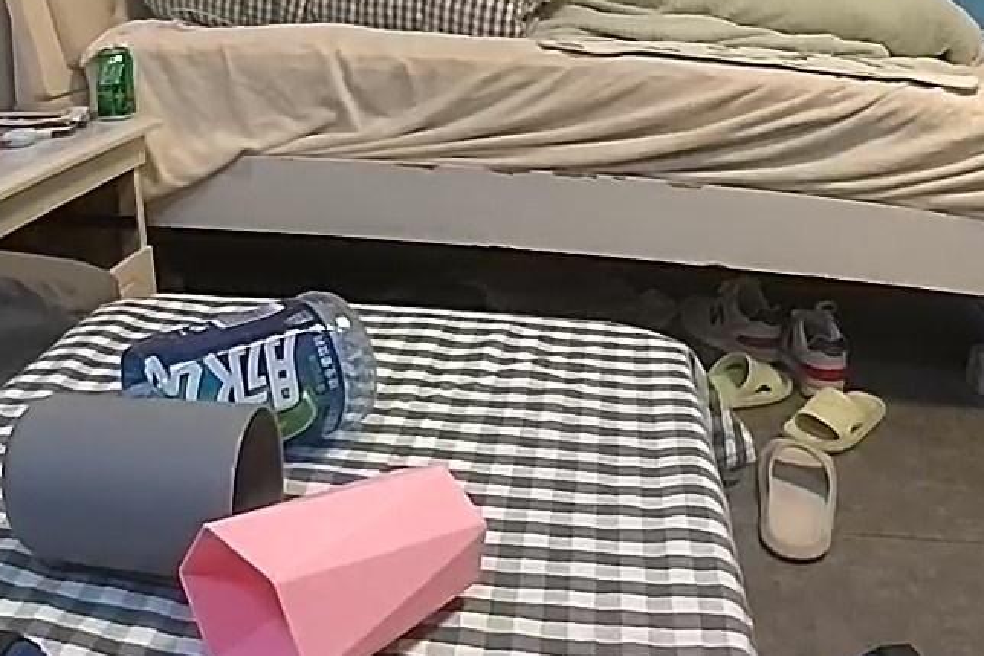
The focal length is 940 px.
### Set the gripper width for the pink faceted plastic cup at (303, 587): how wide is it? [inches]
Around 2.3 in across.

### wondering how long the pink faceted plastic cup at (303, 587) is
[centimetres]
Looks like 10.8 cm.

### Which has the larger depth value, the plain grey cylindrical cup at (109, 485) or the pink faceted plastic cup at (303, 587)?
That's the plain grey cylindrical cup.

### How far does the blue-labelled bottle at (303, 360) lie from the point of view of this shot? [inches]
The blue-labelled bottle at (303, 360) sits about 17.0 in away.

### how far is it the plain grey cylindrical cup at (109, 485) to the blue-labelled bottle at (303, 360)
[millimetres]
About 125 mm.

